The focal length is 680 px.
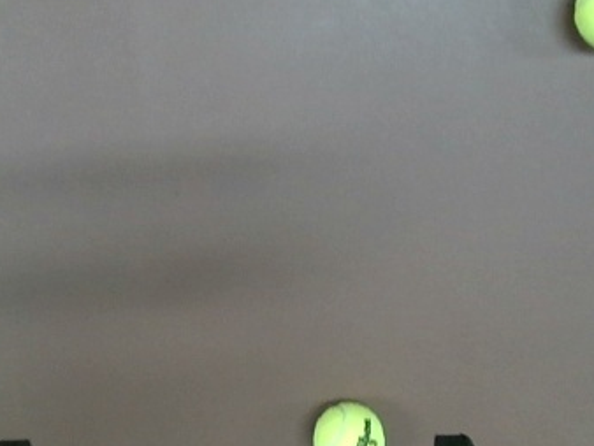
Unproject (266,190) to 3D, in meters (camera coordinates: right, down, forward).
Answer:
(-0.029, -0.031, 0.637)

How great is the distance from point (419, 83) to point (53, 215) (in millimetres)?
364

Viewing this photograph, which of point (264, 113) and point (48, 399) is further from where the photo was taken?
point (48, 399)

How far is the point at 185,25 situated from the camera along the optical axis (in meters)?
0.60

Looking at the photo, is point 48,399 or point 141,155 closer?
point 141,155

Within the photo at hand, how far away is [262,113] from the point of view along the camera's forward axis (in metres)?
0.62

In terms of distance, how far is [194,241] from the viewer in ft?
2.13

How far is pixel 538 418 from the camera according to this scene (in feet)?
2.28

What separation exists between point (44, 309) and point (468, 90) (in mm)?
457

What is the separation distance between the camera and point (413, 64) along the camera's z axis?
60.8 cm

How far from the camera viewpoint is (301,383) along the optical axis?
2.253 feet

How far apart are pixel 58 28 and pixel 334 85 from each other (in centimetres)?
25.4

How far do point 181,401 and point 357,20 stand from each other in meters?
0.41

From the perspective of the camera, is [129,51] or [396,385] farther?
[396,385]

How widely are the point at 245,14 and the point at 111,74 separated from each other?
0.13 m

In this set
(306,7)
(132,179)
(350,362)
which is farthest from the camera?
(350,362)

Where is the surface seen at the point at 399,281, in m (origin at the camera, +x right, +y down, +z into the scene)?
(0.098, 0.056, 0.659)

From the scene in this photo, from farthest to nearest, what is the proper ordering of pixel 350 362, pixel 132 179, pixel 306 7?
pixel 350 362 > pixel 132 179 > pixel 306 7

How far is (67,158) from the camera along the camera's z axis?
2.067ft

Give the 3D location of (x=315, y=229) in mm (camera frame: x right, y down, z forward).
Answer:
(17, 5, 646)

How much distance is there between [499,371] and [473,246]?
5.23 inches

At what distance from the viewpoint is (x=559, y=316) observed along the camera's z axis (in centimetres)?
66.8

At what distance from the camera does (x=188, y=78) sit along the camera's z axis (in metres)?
0.61
